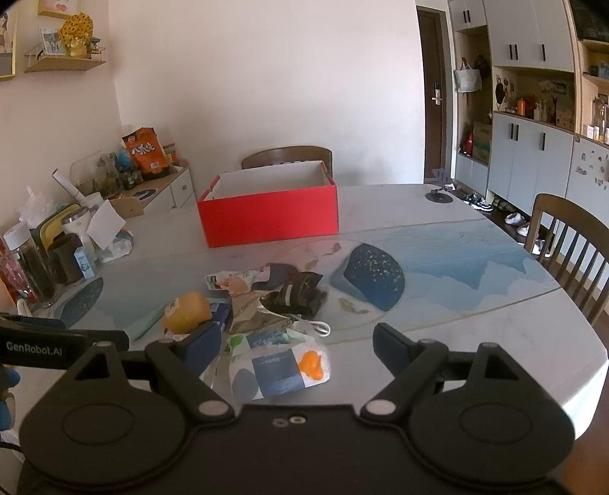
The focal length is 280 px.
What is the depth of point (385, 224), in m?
0.605
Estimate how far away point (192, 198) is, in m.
1.388
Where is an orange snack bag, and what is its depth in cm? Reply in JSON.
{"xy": [147, 153], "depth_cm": 110.7}
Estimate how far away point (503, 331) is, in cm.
31.0
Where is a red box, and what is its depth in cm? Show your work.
Pixel: (282, 201)
Endpoints: (198, 211), (337, 196)
Size in pixels = √((337 - 198)² + (211 - 196)²) = 140 px
Real size ≈ 27.7 cm
Distance = focal length · real size / size in pixels = 280 · 27.7 / 140 = 55.4 cm
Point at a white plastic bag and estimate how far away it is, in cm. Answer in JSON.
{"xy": [468, 78], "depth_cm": 215.8}
